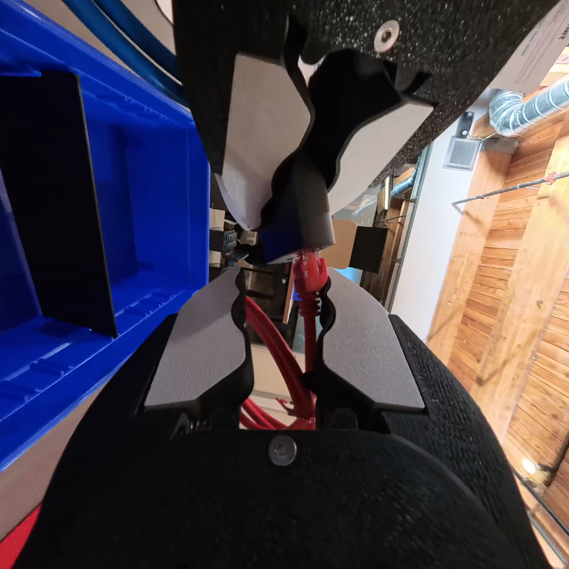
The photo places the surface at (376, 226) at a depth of 15 feet.
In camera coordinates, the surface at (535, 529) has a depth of 7 feet.
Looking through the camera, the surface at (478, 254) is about 11 feet away.
